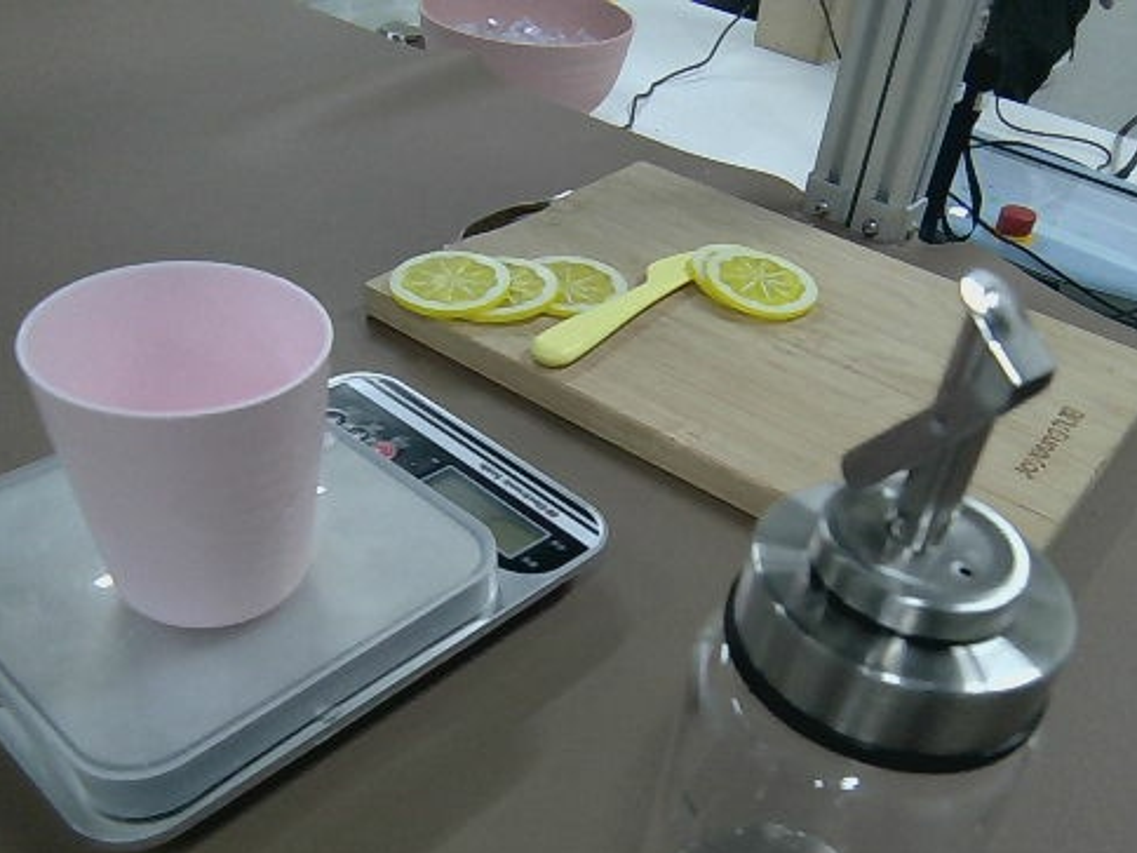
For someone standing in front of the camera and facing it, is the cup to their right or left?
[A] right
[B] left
A
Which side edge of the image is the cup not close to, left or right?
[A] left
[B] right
B
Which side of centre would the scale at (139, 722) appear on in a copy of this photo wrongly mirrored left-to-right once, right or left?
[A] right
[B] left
A
